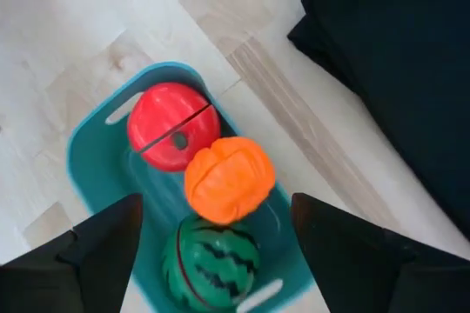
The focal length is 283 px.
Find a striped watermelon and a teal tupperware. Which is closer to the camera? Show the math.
Striped watermelon: at (211, 260), depth ≈ 15.9 cm
Teal tupperware: at (91, 161), depth ≈ 19.0 cm
Comparison: 15.9 < 19.0
Closer: striped watermelon
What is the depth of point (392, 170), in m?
0.19
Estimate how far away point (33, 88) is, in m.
0.26
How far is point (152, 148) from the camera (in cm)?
16.8
